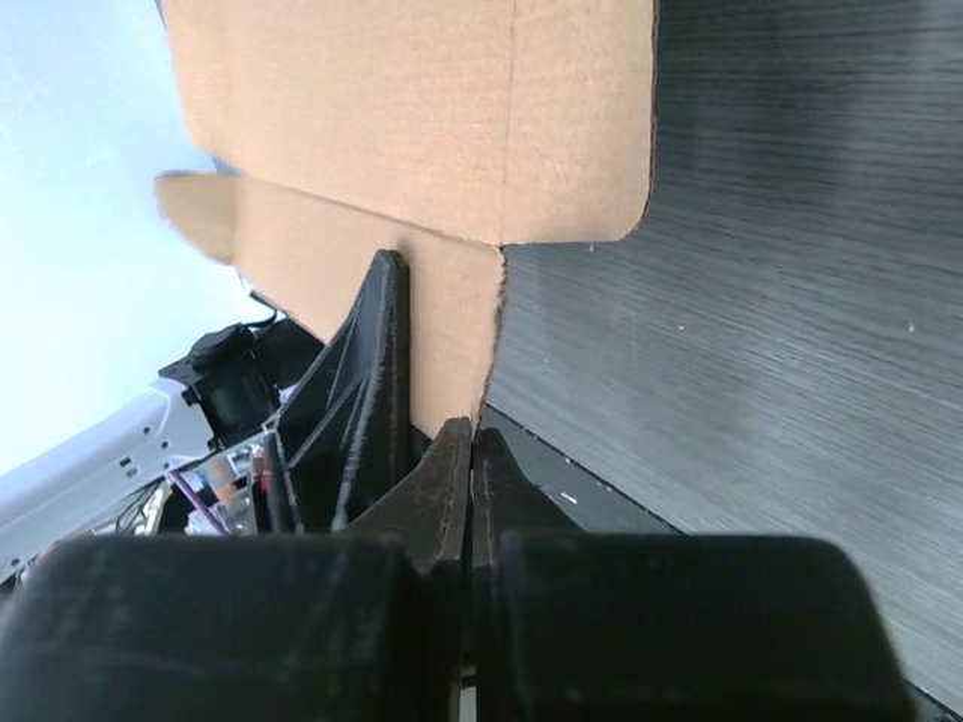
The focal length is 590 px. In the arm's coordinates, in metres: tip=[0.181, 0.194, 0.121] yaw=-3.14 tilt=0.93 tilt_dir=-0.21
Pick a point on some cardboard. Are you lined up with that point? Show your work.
Cardboard: pixel (440, 131)
Going straight down, the gripper lands at: (729, 292)
Error right in the picture ≈ -0.059 m
Error up in the picture ≈ 0.052 m
Picture right, in the arm's axes = (cos(yaw), sin(yaw)) = (cos(-3.14), sin(-3.14)) = (-1.000, -0.002)
Picture up, in the arm's axes = (-sin(yaw), cos(yaw)) = (0.002, -1.000)
Move = error right · picture right + error up · picture up = -0.059 · (-1.000, -0.002) + 0.052 · (0.002, -1.000) = (0.059, -0.052) m
New position = tip + move = (0.181, 0.194) + (0.059, -0.052) = (0.240, 0.142) m
Length of the move = √(0.059² + (-0.052)²) = 0.079 m
Lined up (within 0.02 m)? 0.079 ≥ 0.02, so no
